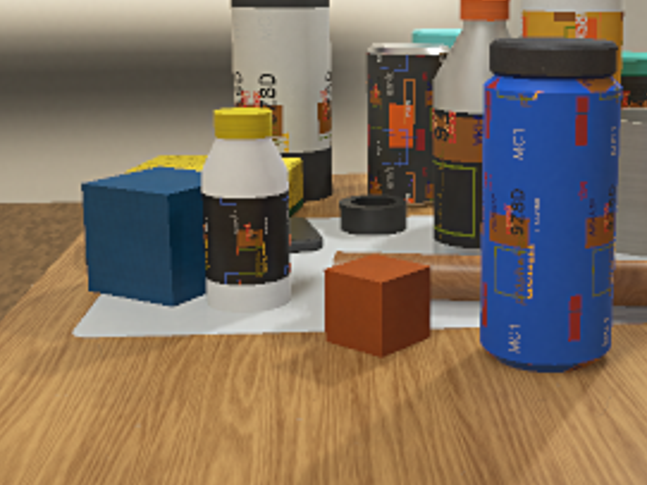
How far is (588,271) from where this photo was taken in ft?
1.484

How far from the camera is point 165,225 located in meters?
0.569

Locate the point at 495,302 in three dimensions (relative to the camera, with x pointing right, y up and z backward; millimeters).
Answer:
(77, -27, -469)

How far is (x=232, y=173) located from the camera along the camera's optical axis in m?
0.549

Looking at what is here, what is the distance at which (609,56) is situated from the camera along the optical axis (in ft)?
1.436

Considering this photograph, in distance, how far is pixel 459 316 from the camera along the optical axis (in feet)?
1.798

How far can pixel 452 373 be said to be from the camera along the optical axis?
471 mm

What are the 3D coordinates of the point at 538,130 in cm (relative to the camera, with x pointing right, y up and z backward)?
(9.1, 4.7, -43.6)

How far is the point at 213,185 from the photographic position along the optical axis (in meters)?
0.554

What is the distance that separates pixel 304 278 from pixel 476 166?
12.1 cm

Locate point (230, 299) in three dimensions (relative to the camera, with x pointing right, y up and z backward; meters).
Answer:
(-0.048, -0.030, -0.565)

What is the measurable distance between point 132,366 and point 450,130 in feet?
0.769

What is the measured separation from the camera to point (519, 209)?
44.9 cm

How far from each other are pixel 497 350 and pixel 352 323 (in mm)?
72

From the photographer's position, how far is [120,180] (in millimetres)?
604
